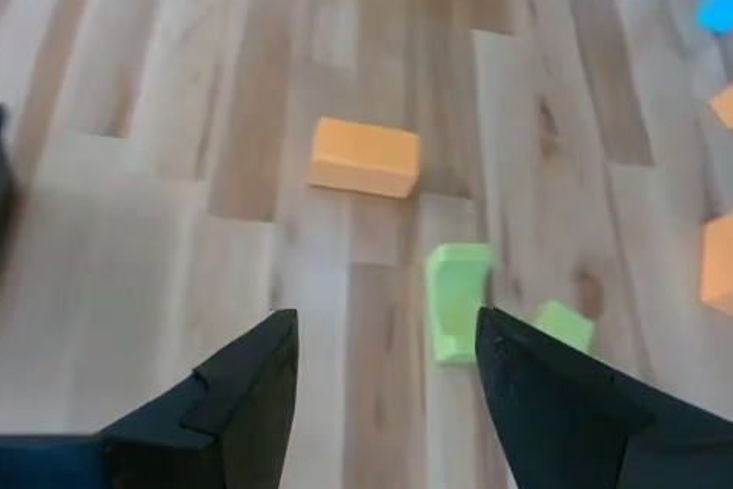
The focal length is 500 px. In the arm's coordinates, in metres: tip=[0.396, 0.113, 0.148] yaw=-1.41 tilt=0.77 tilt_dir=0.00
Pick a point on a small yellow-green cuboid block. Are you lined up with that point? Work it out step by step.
Small yellow-green cuboid block: pixel (460, 260)
Spot straight below the gripper: (321, 406)
Gap right in the image ≈ 0.071 m
Gap up in the image ≈ 0.074 m
Image right, in the arm's axes = (cos(yaw), sin(yaw)) = (cos(-1.41), sin(-1.41)) = (0.160, -0.987)
Image up, in the arm's axes = (-sin(yaw), cos(yaw)) = (0.987, 0.160)
Move = gap right · image right + gap up · image up = 0.071 · (0.160, -0.987) + 0.074 · (0.987, 0.160) = (0.084, -0.058) m
Goal = tip + move = (0.396, 0.113) + (0.084, -0.058) = (0.480, 0.055) m
Length of the move = √(0.084² + (-0.058)²) = 0.102 m
Lined up (within 0.02 m)? 0.102 ≥ 0.02, so no
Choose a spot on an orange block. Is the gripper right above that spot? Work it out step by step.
Orange block: pixel (364, 156)
Spot straight below the gripper: (321, 406)
Gap right in the image ≈ 0.018 m
Gap up in the image ≈ 0.133 m
Image right, in the arm's axes = (cos(yaw), sin(yaw)) = (cos(-1.41), sin(-1.41)) = (0.160, -0.987)
Image up, in the arm's axes = (-sin(yaw), cos(yaw)) = (0.987, 0.160)
Move = gap right · image right + gap up · image up = 0.018 · (0.160, -0.987) + 0.133 · (0.987, 0.160) = (0.134, 0.004) m
Goal = tip + move = (0.396, 0.113) + (0.134, 0.004) = (0.530, 0.117) m
Length of the move = √(0.134² + 0.004²) = 0.134 m
Lined up (within 0.02 m)? 0.134 ≥ 0.02, so no
